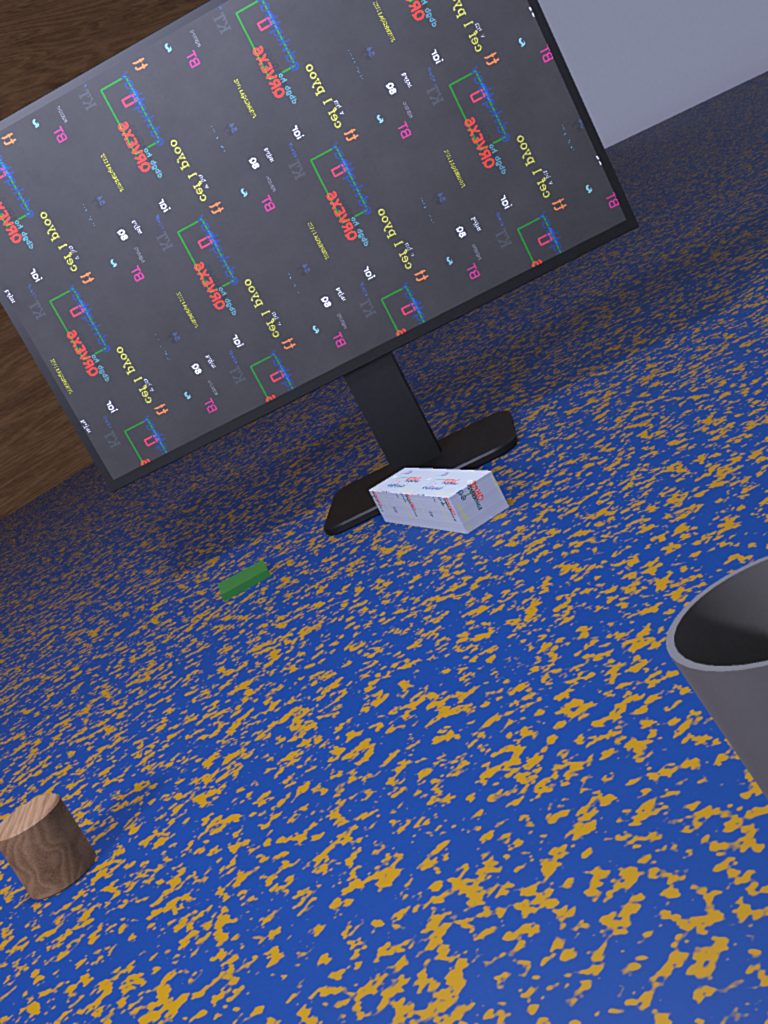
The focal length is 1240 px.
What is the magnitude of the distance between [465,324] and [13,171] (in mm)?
1153

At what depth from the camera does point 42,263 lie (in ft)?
4.19

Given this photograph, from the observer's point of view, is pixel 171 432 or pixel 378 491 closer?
pixel 378 491

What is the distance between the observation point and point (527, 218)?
1.24m

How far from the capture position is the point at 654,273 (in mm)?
1782

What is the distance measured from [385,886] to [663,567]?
11.50 inches

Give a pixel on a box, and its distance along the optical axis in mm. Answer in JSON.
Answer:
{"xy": [440, 498], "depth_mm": 1047}

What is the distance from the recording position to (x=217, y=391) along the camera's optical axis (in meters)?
1.30

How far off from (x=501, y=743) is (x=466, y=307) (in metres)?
0.70

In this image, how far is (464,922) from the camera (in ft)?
1.71

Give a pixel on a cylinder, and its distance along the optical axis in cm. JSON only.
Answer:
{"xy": [45, 846], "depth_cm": 75.2}

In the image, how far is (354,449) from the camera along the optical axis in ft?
5.44

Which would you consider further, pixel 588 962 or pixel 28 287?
pixel 28 287

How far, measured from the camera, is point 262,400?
4.279 ft

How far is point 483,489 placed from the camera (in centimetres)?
104.0

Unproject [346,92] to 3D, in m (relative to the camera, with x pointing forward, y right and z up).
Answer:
(1.216, -0.037, 0.412)

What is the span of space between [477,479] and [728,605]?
58.0 centimetres

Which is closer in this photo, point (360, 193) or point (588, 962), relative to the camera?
point (588, 962)

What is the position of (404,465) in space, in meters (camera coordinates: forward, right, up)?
(1.327, 0.022, 0.050)
